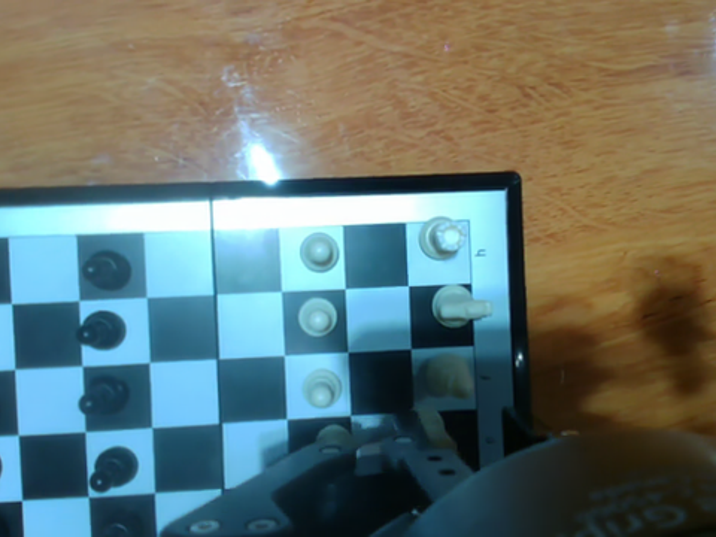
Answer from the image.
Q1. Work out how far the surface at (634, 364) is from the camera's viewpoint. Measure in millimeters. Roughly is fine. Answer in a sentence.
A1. It's roughly 258 millimetres from the lens.

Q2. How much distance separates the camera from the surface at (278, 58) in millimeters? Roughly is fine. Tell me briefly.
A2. About 248 millimetres from the camera.

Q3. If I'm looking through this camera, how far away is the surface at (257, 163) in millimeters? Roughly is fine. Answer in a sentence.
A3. It's about 247 millimetres away.

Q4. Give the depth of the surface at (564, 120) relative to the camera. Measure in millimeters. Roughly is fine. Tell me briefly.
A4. 256 millimetres from the camera.

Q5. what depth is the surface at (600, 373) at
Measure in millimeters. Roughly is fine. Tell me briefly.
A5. 257 millimetres from the camera.

